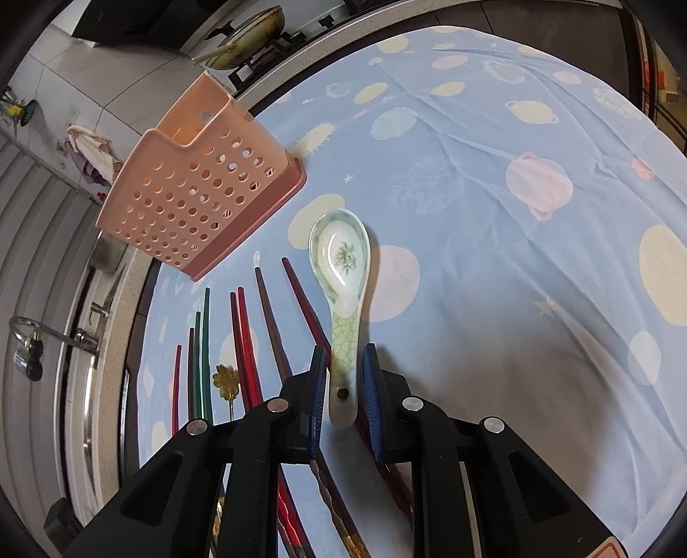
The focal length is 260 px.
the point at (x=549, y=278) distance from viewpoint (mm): 95
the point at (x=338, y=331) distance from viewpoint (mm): 140
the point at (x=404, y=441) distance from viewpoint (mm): 63
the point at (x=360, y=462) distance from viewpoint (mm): 110
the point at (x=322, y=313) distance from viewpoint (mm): 159
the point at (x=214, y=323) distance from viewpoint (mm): 224
